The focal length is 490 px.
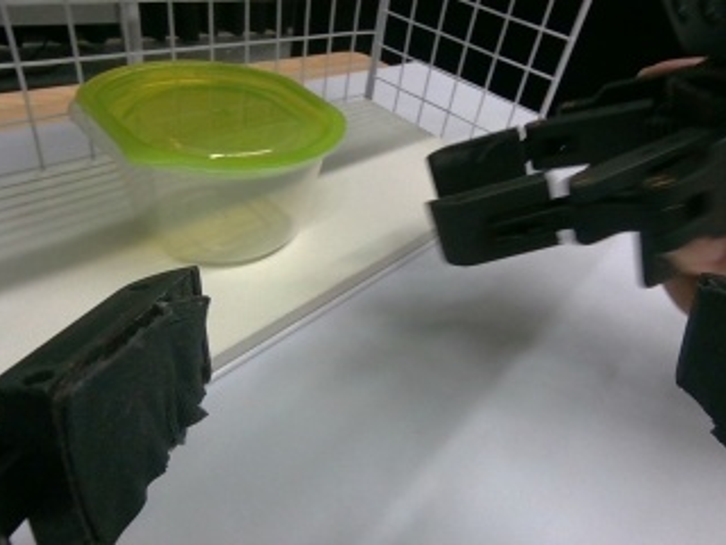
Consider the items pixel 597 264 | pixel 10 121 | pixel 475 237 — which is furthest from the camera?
pixel 10 121

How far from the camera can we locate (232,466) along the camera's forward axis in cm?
17.8

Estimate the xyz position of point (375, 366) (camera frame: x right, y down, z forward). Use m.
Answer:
(0.006, 0.043, 0.223)

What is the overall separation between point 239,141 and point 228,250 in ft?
0.16

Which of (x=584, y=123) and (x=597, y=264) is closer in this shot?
(x=584, y=123)

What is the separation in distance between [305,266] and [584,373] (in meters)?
0.15

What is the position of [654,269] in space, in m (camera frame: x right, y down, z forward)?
(0.092, -0.001, 0.149)

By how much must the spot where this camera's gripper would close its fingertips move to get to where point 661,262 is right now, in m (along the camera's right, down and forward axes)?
(0.076, -0.011, 0.035)

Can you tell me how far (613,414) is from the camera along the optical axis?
224 millimetres

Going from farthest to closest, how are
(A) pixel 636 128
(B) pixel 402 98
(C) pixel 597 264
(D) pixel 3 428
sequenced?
(B) pixel 402 98
(C) pixel 597 264
(A) pixel 636 128
(D) pixel 3 428

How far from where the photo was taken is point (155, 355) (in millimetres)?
73

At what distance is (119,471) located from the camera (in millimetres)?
67

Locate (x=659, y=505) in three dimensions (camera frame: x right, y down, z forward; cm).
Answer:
(12.1, 9.5, 19.2)

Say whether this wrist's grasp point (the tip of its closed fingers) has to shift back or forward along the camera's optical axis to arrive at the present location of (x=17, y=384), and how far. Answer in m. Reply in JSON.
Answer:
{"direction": "back", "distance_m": 0.056}

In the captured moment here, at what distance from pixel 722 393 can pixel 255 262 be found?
0.20m

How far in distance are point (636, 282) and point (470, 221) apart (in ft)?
0.71

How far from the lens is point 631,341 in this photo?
0.877 feet

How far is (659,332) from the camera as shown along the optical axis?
0.911 feet

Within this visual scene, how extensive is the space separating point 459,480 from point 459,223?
101 mm

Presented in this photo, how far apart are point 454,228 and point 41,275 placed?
0.562 feet

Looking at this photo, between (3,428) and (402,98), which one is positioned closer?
(3,428)

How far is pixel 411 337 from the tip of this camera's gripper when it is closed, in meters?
0.13

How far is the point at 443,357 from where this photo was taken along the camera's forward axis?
23.5 centimetres

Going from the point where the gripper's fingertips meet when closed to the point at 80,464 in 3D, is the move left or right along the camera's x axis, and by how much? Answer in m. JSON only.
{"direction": "left", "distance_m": 0.050}

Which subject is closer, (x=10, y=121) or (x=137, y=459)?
(x=137, y=459)

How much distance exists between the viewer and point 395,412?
0.21 m

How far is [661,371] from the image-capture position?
252 millimetres
